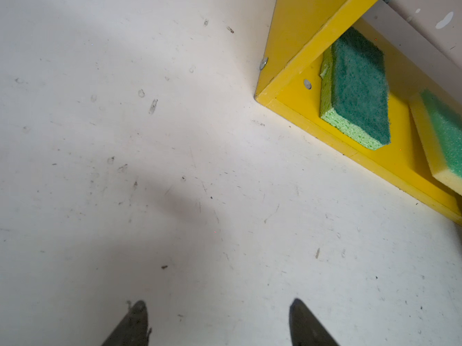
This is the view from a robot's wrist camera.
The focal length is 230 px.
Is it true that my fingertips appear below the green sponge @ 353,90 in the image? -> Yes
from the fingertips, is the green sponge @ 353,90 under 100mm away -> No
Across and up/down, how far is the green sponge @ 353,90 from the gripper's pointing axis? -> 121mm right, 59mm up
